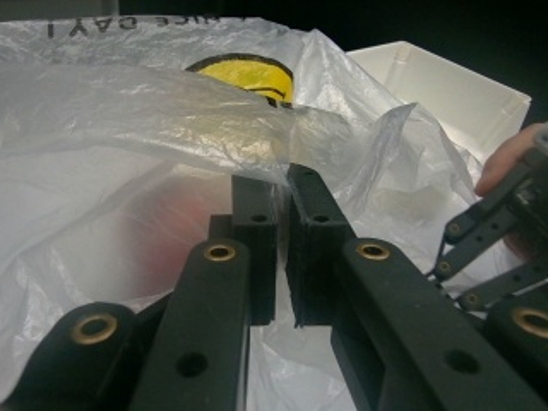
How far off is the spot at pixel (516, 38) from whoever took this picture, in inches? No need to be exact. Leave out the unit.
29
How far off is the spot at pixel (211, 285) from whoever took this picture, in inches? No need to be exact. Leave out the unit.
3
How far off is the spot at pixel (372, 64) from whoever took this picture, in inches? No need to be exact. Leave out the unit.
21
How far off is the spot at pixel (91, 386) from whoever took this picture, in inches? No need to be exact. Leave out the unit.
2
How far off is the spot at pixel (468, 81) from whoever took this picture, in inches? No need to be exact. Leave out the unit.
21
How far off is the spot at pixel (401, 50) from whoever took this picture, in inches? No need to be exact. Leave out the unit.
22
